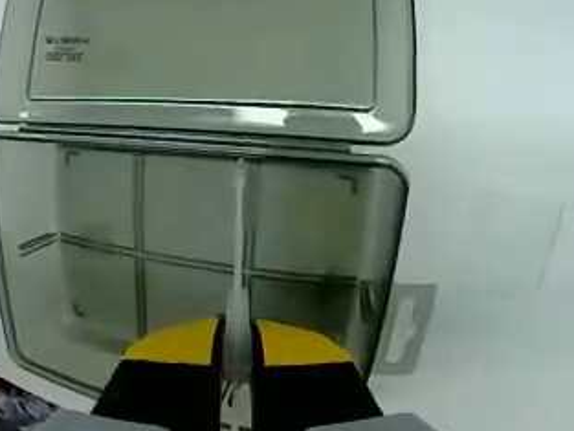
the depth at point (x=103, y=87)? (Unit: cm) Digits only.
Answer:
13.3
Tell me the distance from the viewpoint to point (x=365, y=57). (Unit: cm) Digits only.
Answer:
12.2
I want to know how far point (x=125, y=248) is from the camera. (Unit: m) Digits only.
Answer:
0.177
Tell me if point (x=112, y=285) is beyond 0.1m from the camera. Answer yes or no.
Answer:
Yes
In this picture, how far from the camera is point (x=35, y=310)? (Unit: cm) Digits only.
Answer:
16.5
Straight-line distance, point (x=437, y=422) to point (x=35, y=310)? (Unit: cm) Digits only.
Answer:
22.5
